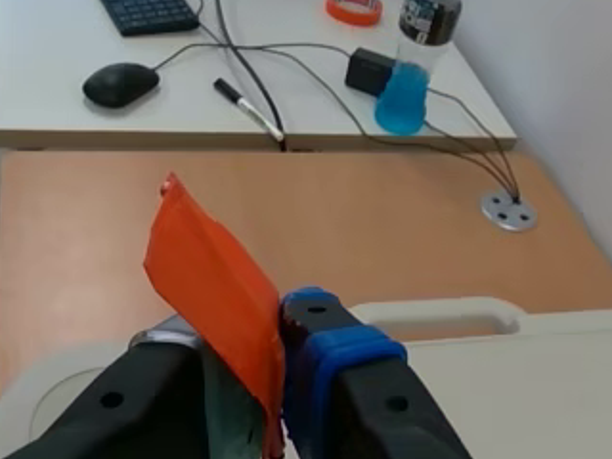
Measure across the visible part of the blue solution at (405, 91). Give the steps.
True size ≈ 9.0 cm
Edges: (395, 132), (413, 63)
Size in pixels = √((413 − 395)² + (132 − 63)²) = 71 px
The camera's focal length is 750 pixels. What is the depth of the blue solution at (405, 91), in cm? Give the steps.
Distance = focal length × true size / size in pixels = 750 × 9.0 / 71 = 95.1 cm
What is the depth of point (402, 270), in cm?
82.9
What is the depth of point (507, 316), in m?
0.503
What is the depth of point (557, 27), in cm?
98.6
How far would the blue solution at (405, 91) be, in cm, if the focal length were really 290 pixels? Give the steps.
Distance = focal length × true size / size in pixels = 290 × 9.0 / 71 = 36.8 cm
